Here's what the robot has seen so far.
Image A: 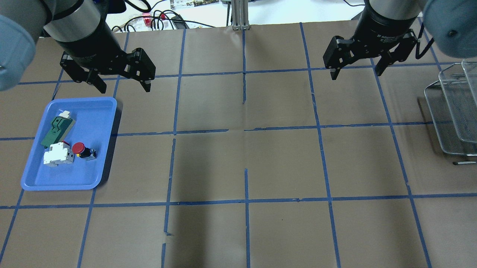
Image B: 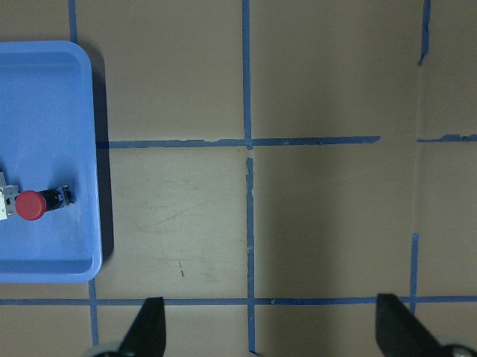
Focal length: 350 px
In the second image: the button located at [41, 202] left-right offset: Left by 26.5 cm
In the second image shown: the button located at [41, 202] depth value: 43.4 cm
